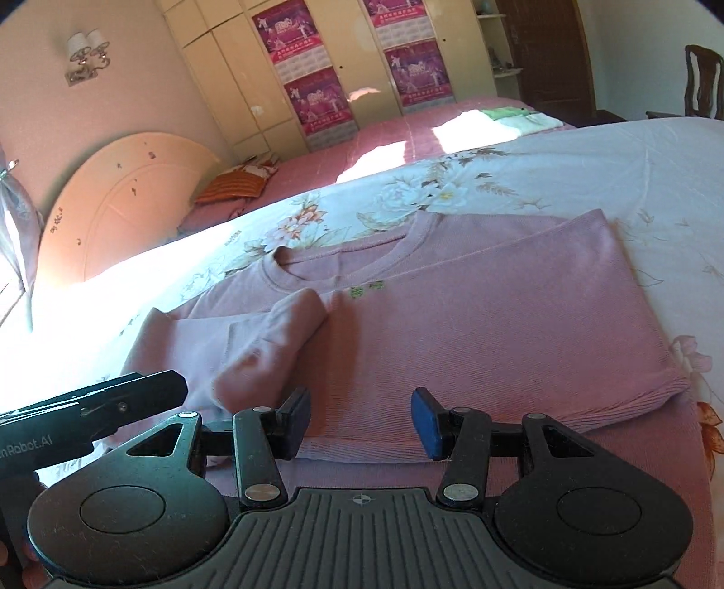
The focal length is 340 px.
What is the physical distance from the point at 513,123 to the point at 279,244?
118.9 cm

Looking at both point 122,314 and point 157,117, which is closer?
point 122,314

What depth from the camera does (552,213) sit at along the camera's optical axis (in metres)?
0.29

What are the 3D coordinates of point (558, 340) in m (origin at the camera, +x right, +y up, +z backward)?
(0.127, -0.016, -0.193)

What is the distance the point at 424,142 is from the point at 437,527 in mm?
1447

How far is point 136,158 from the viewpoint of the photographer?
4.292 ft

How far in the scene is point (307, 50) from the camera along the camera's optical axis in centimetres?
179.3

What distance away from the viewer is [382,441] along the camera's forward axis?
19.1 cm

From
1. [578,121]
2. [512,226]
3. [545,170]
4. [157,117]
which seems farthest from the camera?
[578,121]

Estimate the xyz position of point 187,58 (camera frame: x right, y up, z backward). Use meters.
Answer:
(-1.302, 1.902, -1.716)

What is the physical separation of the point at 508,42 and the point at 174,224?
2.86 meters

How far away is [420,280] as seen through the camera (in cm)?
28.1

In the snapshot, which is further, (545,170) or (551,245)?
(545,170)

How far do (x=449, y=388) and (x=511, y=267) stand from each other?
0.383 ft

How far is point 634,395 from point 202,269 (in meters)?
0.53

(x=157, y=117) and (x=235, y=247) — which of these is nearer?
(x=235, y=247)

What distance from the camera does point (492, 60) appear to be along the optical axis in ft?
6.57

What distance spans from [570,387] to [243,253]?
1.402 ft

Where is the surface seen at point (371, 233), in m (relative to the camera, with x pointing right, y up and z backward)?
(0.010, 0.091, -0.371)

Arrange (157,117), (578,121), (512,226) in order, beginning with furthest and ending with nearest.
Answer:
(578,121) > (157,117) > (512,226)

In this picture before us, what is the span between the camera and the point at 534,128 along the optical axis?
1011 millimetres

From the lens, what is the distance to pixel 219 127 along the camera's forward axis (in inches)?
84.23

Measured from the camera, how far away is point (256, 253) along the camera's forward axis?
17.20 inches
